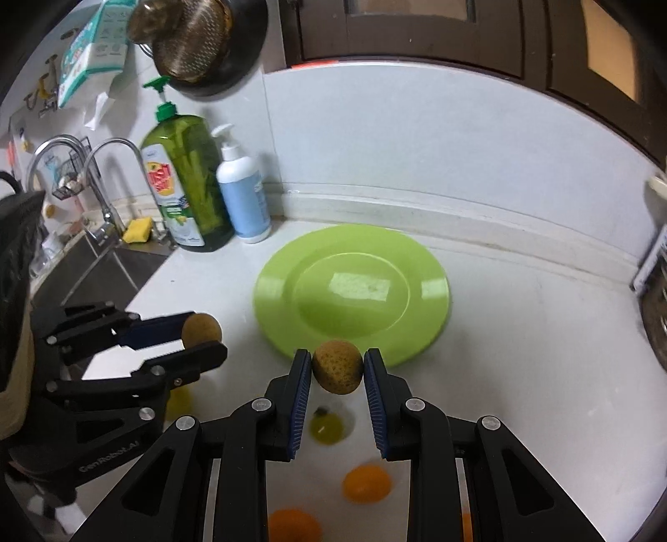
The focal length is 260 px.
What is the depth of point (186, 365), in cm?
10.7
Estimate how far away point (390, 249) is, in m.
0.328
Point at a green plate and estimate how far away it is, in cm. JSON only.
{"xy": [369, 287], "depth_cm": 29.6}
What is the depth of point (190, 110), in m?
0.315
